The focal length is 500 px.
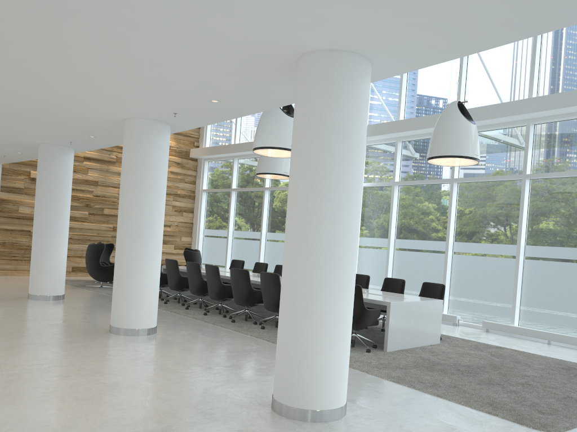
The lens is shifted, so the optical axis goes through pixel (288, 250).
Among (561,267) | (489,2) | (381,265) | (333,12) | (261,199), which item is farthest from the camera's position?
(261,199)

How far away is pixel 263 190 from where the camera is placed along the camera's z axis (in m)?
15.8

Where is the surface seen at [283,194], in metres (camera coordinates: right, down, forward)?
(-0.16, -1.71, 15.29)

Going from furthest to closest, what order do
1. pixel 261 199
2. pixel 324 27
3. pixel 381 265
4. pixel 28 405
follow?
pixel 261 199, pixel 381 265, pixel 28 405, pixel 324 27

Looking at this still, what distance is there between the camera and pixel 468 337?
925cm

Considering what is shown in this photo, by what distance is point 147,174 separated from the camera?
7.10 m

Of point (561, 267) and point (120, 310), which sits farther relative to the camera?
point (561, 267)

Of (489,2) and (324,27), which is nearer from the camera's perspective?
(489,2)

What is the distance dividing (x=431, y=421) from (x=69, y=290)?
980 centimetres

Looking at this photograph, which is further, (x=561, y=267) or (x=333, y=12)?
(x=561, y=267)

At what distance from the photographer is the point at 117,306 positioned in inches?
281

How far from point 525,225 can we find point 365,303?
13.1 ft

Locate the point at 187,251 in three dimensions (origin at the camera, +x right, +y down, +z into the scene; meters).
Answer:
(-2.64, 0.02, 13.02)

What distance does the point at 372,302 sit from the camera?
7464 millimetres

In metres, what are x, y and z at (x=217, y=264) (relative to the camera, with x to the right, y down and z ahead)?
(-2.44, 0.47, 17.26)

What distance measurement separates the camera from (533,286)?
9795 mm

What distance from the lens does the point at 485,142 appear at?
10.7 meters

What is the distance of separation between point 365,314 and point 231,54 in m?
4.09

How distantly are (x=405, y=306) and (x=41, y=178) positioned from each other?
24.2 ft

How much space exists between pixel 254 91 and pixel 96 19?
1926 mm

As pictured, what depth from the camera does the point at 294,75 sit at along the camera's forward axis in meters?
4.83

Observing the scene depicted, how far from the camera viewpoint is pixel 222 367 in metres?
5.73

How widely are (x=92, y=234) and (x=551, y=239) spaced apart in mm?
12653
